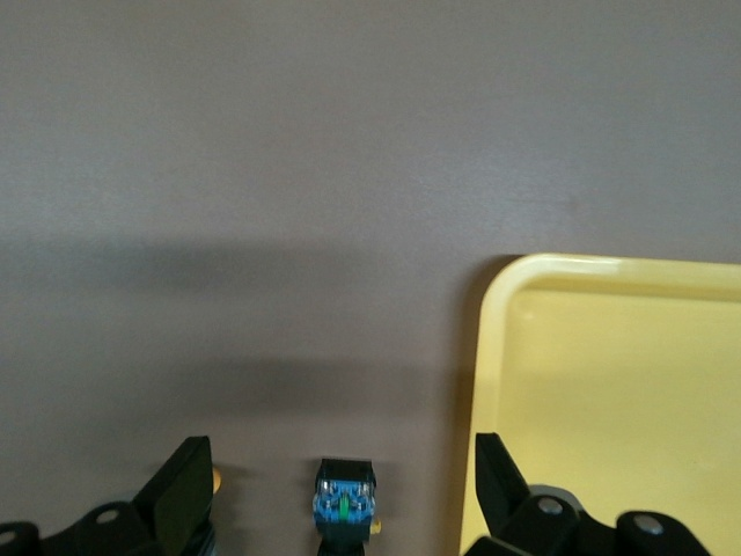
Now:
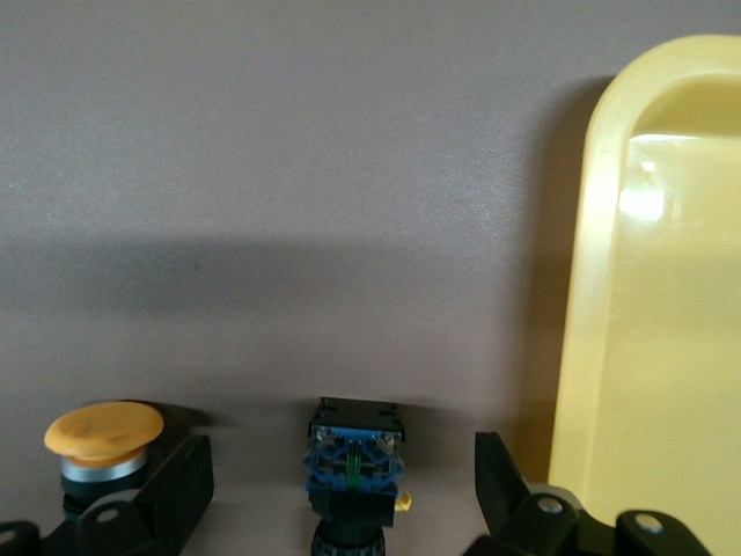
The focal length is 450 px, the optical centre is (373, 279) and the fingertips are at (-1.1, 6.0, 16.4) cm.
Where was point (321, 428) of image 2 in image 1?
[323, 480]
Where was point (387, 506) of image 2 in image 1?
[364, 532]
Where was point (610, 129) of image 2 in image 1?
[498, 297]
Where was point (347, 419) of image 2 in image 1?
[340, 474]
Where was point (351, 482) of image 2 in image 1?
[342, 516]
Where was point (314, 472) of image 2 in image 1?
[319, 509]
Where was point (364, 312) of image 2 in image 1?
[348, 403]
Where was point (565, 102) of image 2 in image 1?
[476, 271]
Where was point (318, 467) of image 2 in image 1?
[322, 507]
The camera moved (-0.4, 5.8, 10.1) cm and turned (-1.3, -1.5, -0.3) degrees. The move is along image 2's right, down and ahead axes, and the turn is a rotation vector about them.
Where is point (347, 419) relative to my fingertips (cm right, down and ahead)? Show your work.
Same point in image 1: (340, 474)
Lens distortion: small
With the camera's turn undone = (340, 474) rotated by (1.3, 1.5, 0.3) degrees = (351, 462)
Parallax in y = 462 - 419 = 43 px
Pixels from centre = 462 - 279 = 183 px
Depth = (focal length * move down - pixels from centre * move ahead) / parallax = (450 * 5.8 - 183 * 10.1) / 43 = (2610 - 1848.3) / 43 = 761.7 / 43 = 17.7 cm
Right of the camera = (x - centre x) * depth / focal length = (347 - 373) * 17.7 / 450 = -1.0 cm
Down from the camera = (y - centre y) * depth / focal length = (419 - 279) * 17.7 / 450 = 5.5 cm
From the fingertips = (right, down, depth) - fingertips = (-1.0, 5.5, 17.7) - (-1.1, 6.0, 16.4) = (0.1, -0.5, 1.3) cm
If I closed now, would that point be between the fingertips? maybe
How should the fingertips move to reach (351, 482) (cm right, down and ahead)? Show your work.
Same point in image 1: (342, 516)
Lens distortion: small
With the camera's turn undone = (342, 516) rotated by (1.3, 1.5, 0.3) degrees = (353, 503)
Parallax in y = 503 - 482 = 21 px
Pixels from centre = 503 - 279 = 224 px
Depth = (focal length * move down - pixels from centre * move ahead) / parallax = (450 * 5.8 - 224 * 10.1) / 21 = (2610 - 2262.4) / 21 = 347.6 / 21 = 16.6 cm
Right of the camera = (x - centre x) * depth / focal length = (351 - 373) * 16.6 / 450 = -0.8 cm
Down from the camera = (y - centre y) * depth / focal length = (482 - 279) * 16.6 / 450 = 7.5 cm
From the fingertips = (right, down, depth) - fingertips = (-0.8, 7.5, 16.6) - (-1.1, 6.0, 16.4) = (0.3, 1.5, 0.2) cm
If I closed now, would that point be between the fingertips? maybe
